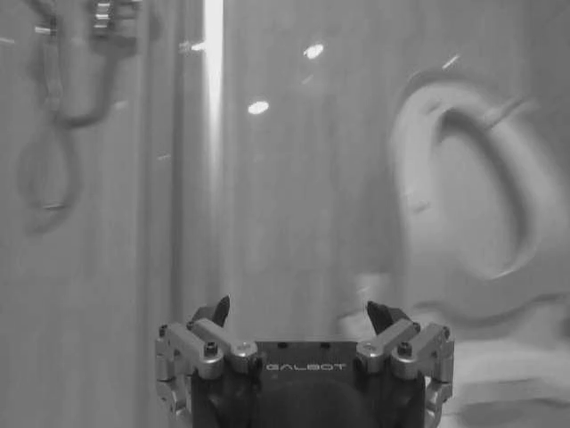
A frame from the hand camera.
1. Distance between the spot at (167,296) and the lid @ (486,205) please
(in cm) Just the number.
81.9
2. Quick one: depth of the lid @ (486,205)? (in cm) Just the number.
65.7
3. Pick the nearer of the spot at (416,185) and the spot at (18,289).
spot at (416,185)
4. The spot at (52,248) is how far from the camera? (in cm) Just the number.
77.1
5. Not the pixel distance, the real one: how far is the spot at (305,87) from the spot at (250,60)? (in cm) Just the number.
18.4
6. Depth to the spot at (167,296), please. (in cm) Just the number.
79.0
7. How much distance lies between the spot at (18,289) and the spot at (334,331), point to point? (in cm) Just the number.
83.5
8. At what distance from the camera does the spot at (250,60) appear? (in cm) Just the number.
90.4
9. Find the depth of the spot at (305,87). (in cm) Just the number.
90.8
